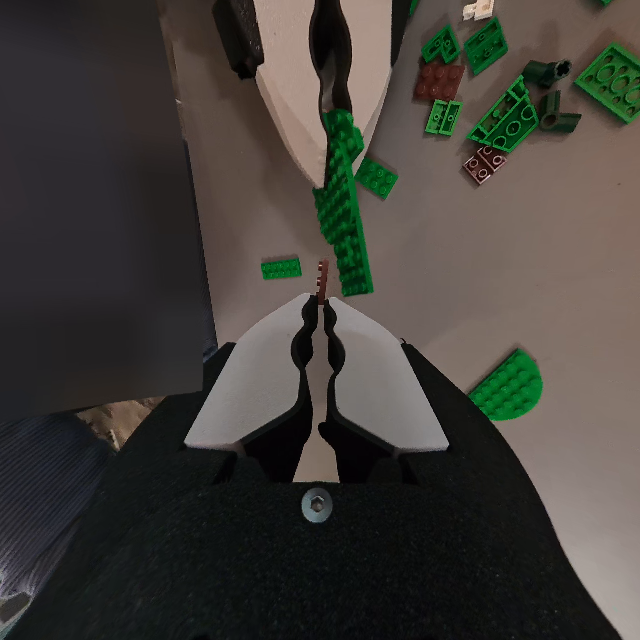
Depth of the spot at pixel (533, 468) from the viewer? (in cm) Around 19.5 cm
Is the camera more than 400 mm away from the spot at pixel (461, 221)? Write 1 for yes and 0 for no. 0
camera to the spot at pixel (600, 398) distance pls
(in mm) Around 162 mm
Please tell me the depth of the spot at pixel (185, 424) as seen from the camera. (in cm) Around 6.7 cm
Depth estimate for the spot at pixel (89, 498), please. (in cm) Around 25.9 cm
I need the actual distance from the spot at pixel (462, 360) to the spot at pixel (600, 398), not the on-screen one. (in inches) Around 3.0 in
